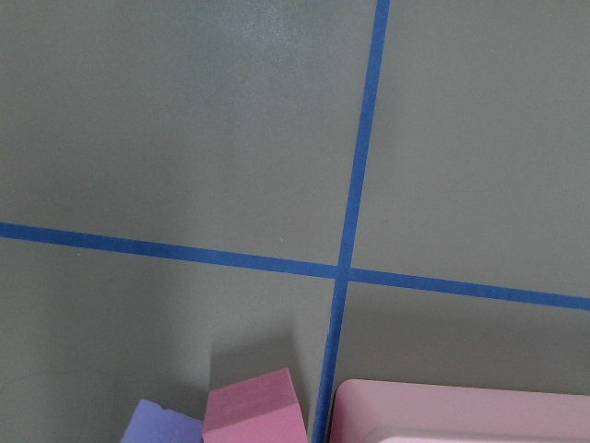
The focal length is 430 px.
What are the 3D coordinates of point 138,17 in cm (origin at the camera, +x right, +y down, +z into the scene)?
(-10.7, -13.8, 29.0)

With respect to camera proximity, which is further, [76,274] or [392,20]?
[392,20]

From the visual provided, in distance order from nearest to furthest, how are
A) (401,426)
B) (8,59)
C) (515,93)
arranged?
(401,426), (8,59), (515,93)

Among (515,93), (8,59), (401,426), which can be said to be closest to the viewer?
(401,426)

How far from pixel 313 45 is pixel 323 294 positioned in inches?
7.13

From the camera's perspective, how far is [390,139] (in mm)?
317

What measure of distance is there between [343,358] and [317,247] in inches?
3.37

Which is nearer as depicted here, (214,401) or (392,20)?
(214,401)

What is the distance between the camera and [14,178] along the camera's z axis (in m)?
0.28

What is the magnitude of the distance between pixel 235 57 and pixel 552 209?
27.1 centimetres

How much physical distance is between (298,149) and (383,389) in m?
0.18

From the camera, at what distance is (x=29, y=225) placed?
0.937ft

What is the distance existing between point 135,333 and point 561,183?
0.34 metres

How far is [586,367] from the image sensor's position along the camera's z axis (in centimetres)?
34.6

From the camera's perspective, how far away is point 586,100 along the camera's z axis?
0.34 metres

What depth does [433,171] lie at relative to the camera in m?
0.32

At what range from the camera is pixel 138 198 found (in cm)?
29.4

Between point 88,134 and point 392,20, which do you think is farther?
point 392,20

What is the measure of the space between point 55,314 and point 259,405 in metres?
0.15

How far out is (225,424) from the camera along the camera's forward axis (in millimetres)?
252

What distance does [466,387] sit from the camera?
33.3 cm

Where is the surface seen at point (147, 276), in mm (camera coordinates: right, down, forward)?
(-103, 39, 297)

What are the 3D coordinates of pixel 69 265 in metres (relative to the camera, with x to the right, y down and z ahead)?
(-0.154, 0.031, 0.290)
